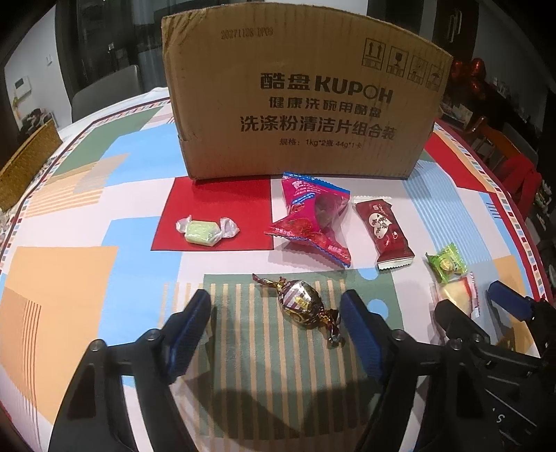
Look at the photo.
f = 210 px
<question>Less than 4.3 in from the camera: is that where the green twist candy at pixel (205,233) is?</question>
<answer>no</answer>
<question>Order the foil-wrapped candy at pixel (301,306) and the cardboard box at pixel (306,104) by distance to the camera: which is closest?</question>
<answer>the foil-wrapped candy</answer>
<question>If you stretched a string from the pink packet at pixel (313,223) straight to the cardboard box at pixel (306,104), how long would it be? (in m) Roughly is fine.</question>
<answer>0.09 m</answer>
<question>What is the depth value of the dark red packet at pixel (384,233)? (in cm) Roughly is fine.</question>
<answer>14 cm</answer>
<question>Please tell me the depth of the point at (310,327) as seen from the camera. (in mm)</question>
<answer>118 mm</answer>
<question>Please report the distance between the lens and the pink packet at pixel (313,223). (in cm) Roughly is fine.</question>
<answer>13 cm</answer>
